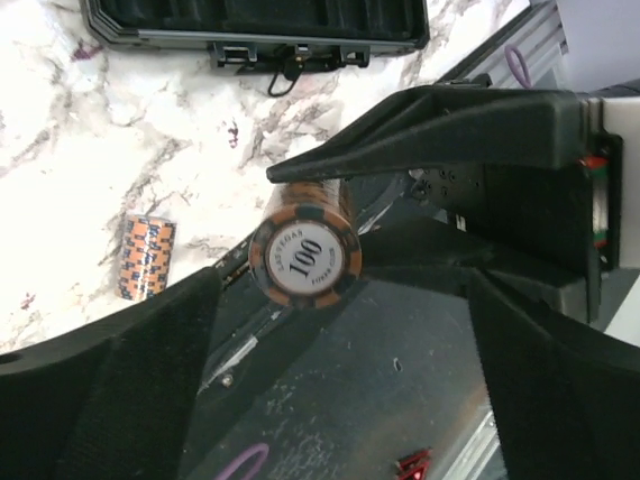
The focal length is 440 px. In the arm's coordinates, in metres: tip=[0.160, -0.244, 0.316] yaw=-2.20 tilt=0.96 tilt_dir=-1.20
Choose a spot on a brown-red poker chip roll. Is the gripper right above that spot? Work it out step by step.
Brown-red poker chip roll: pixel (148, 237)
Spot straight below the gripper: (324, 270)
Error right in the picture ≈ -0.007 m
Error up in the picture ≈ -0.019 m (as if seen from straight overhead; perspective puts the point's pixel above the landing spot)
Picture right, in the arm's axes = (cos(yaw), sin(yaw)) = (cos(-2.20), sin(-2.20)) = (-0.589, -0.808)
Picture up, in the arm's axes = (-sin(yaw), cos(yaw)) = (0.808, -0.589)
Move = error right × picture right + error up × picture up = -0.007 × (-0.589, -0.808) + (-0.019) × (0.808, -0.589) = (-0.011, 0.017) m
Goal = tip + move = (0.160, -0.244) + (-0.011, 0.017) = (0.149, -0.227) m
Distance to move = √((-0.011)² + 0.017²) = 0.02025 m
Lined up (within 0.02 m)? 0.02025 ≥ 0.02, so no
